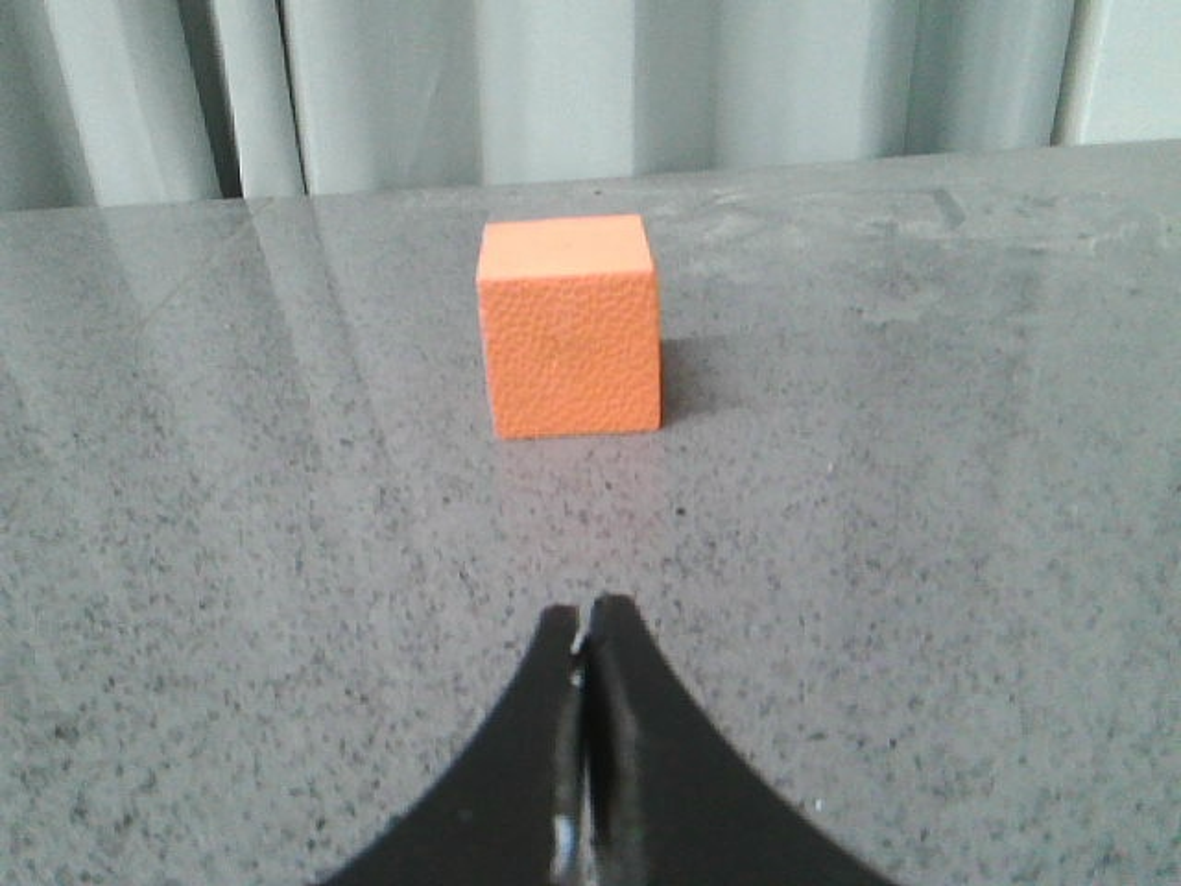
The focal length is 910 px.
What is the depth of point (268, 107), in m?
0.611
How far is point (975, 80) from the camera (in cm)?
62.7
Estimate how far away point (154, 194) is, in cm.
63.7
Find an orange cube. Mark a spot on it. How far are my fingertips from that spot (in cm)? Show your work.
Where the fingertips would meet: at (607, 671), depth ≈ 11.7 cm
Orange cube: at (567, 285), depth ≈ 29.5 cm
Ahead = object depth - fingertip depth = 29.5 - 11.7 = 17.8 cm
Right of the fingertips ≈ -0.8 cm
Down from the fingertips ≈ -7.6 cm
Total distance = √(ahead² + right² + down²) = √(17.8² + (-0.8)² + (-7.6)²) = 19.4 cm
